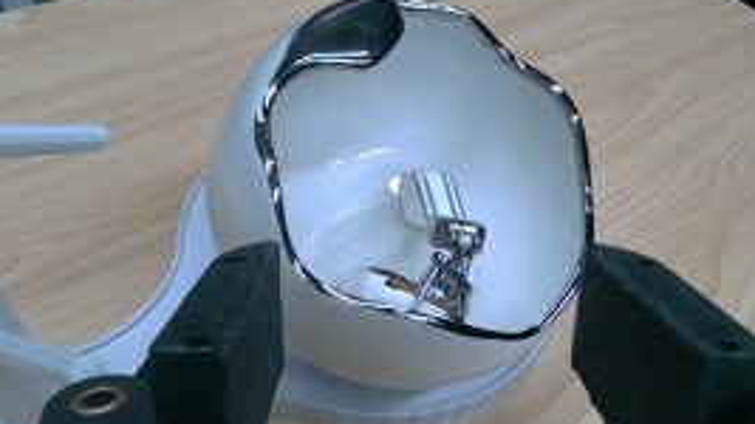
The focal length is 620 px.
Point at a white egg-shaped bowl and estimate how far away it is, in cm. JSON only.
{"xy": [388, 91], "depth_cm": 24.1}
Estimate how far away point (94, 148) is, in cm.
15.8
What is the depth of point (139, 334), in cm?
23.1
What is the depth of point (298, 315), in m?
0.175
